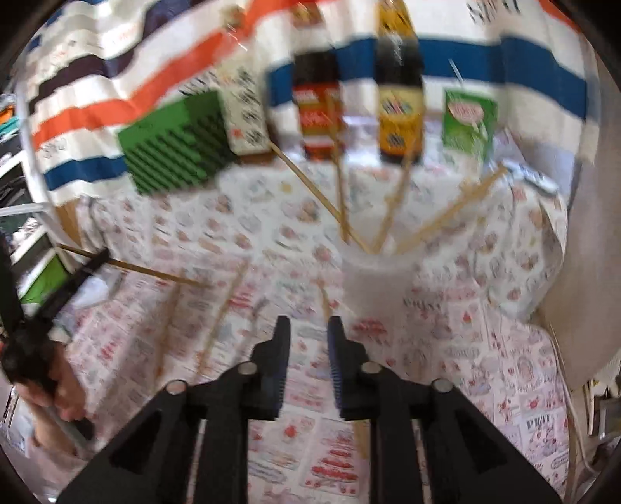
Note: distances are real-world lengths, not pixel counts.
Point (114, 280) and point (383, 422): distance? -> 53.0 centimeters
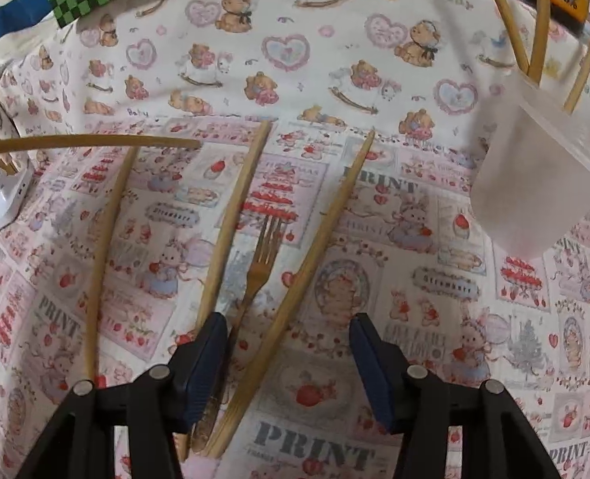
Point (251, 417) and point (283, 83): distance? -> 22.2 centimeters
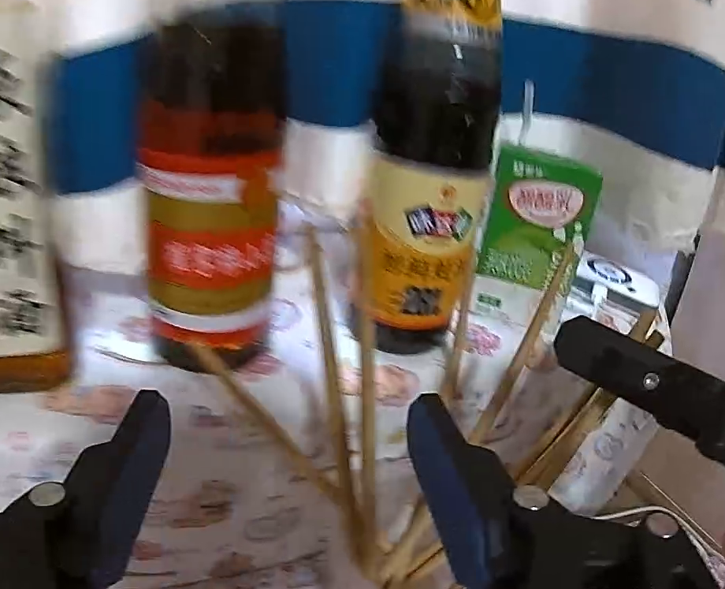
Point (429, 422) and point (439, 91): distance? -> 14.4 centimeters
